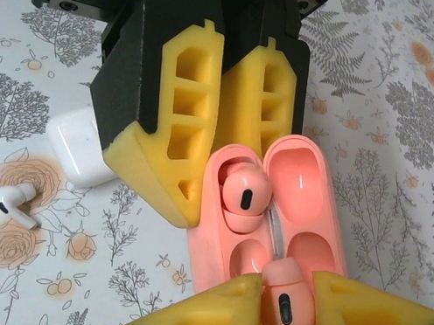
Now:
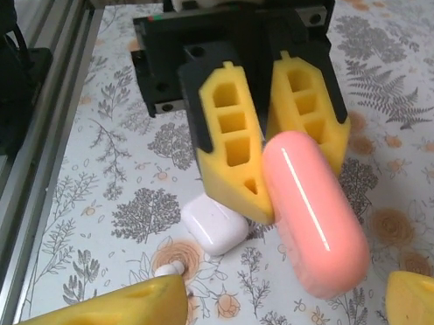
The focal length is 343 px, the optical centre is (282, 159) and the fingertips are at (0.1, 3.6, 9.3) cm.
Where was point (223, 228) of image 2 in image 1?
[97, 158]
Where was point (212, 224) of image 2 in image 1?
[84, 151]
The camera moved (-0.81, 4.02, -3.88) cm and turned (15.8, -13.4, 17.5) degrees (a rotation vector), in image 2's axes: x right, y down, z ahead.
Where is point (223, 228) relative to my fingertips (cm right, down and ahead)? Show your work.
Same point in image 1: (97, 158)
Lens distortion: small
Corrected for the turn = (97, 158) rotated by (-15.8, 13.4, -17.5) degrees = (204, 293)
Parallax in y = 293 - 228 = 65 px
Pixels from centre = 293 - 159 = 134 px
Depth = (focal length * move down - pixels from centre * move ahead) / parallax = (343 * 4.02 - 134 * (-3.88)) / 65 = (1378.86 - (-519.92)) / 65 = 1898.78 / 65 = 29.2 cm
Right of the camera = (x - centre x) * depth / focal length = (223 - 282) * 29.2 / 343 = -5.0 cm
Down from the camera = (y - centre y) * depth / focal length = (228 - 159) * 29.2 / 343 = 5.9 cm
Offset = (right, down, depth) - fingertips = (-5.0, 5.9, 29.2) - (0.1, 3.6, 9.3) = (-5.1, 2.3, 19.9) cm
Between the fingers? no
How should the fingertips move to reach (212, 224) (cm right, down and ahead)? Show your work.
Same point in image 1: (84, 151)
Lens distortion: small
Corrected for the turn = (84, 151) rotated by (-15.8, 13.4, -17.5) degrees = (192, 289)
Parallax in y = 289 - 224 = 65 px
Pixels from centre = 289 - 159 = 130 px
Depth = (focal length * move down - pixels from centre * move ahead) / parallax = (343 * 4.02 - 130 * (-3.88)) / 65 = (1378.86 - (-504.4)) / 65 = 1883.26 / 65 = 29.0 cm
Right of the camera = (x - centre x) * depth / focal length = (212 - 282) * 29.0 / 343 = -5.9 cm
Down from the camera = (y - centre y) * depth / focal length = (224 - 159) * 29.0 / 343 = 5.5 cm
Offset = (right, down, depth) - fingertips = (-5.9, 5.5, 29.0) - (0.1, 3.6, 9.3) = (-6.0, 1.9, 19.7) cm
Between the fingers? no
